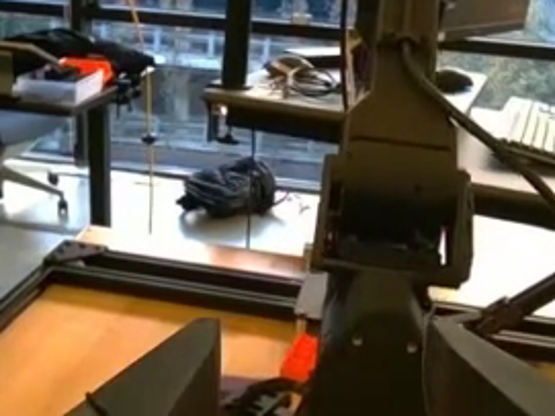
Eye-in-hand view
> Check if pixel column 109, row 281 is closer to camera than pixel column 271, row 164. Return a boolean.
True
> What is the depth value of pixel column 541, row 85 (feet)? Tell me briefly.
About 11.0 ft from the camera.
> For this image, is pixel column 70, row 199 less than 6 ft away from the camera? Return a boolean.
False
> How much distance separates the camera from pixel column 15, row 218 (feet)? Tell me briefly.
About 10.8 ft.
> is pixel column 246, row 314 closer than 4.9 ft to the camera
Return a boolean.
True
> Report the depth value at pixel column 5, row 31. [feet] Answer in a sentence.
That's 12.0 ft.
